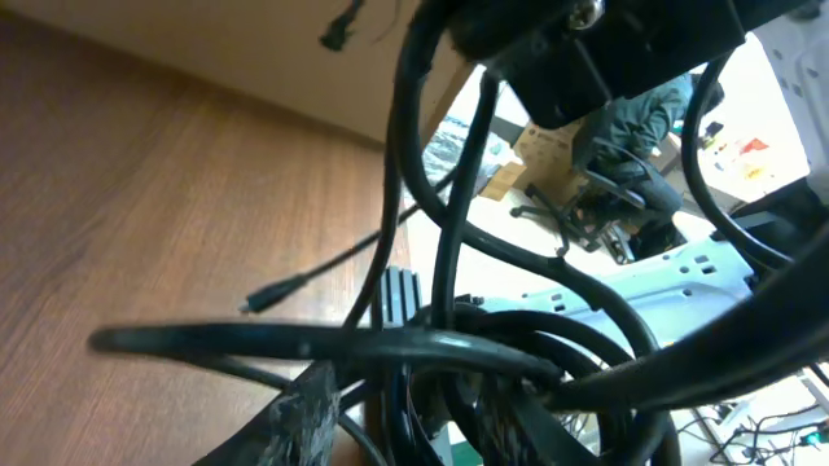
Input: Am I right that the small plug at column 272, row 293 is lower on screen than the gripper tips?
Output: no
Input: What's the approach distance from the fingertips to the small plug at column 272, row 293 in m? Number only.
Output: 0.338
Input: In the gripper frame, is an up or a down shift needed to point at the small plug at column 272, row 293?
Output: down
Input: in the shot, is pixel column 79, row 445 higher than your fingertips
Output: no
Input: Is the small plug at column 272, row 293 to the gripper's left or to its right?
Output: left
